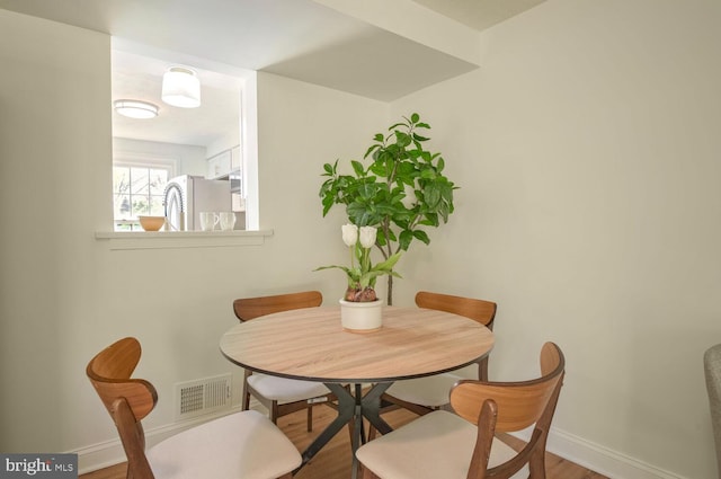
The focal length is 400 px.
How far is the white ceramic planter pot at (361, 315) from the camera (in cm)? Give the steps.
Opposite edges: (340, 315), (382, 315)
Real size: about 16.6 cm
Apparent size = 382 - 340 = 42 px
Distance from the camera = focal length * real size / apparent size = 400 * 16.6 / 42 = 158.1 cm
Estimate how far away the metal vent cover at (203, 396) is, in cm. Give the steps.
Opposite edges: (175, 400), (232, 389)
Real size: about 33.9 cm
Apparent size = sqrt((232 - 175)^2 + (400 - 389)^2) = 58 px
Distance from the camera = focal length * real size / apparent size = 400 * 33.9 / 58 = 233.8 cm
